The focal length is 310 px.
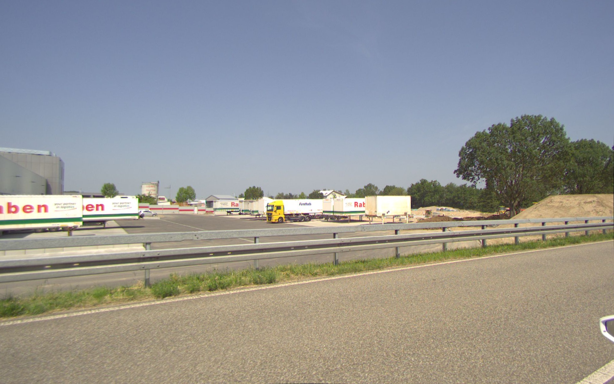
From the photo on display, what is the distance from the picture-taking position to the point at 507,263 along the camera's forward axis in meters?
7.23

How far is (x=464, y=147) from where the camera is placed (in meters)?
38.8

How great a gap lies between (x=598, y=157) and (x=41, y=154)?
10448 centimetres

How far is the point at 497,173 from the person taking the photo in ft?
121

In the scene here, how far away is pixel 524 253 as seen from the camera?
8708 millimetres

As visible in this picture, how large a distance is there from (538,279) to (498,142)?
42563 millimetres

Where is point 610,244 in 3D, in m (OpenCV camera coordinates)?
(10.32, 1.65, 10.80)

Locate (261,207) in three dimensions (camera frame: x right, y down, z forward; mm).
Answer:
(-9409, 2464, 61422)

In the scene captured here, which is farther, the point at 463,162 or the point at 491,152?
the point at 463,162

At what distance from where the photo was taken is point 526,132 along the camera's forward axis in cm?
3357

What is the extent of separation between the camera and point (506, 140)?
3456 cm

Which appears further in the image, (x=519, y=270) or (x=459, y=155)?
(x=459, y=155)

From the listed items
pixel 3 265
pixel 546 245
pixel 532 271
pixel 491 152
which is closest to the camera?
pixel 532 271

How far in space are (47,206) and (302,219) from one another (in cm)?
3458

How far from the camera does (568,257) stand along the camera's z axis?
8.25 m

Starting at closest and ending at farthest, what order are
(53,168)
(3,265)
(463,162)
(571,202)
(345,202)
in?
1. (3,265)
2. (571,202)
3. (463,162)
4. (345,202)
5. (53,168)

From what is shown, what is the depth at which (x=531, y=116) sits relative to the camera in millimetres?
33689

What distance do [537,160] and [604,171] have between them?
28.6 meters

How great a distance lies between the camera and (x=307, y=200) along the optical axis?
6673 centimetres

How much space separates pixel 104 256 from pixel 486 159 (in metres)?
36.6

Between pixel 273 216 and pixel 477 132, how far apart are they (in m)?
32.6

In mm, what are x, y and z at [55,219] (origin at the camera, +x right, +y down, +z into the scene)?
(-21671, 2069, 26925)

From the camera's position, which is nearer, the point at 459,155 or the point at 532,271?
the point at 532,271
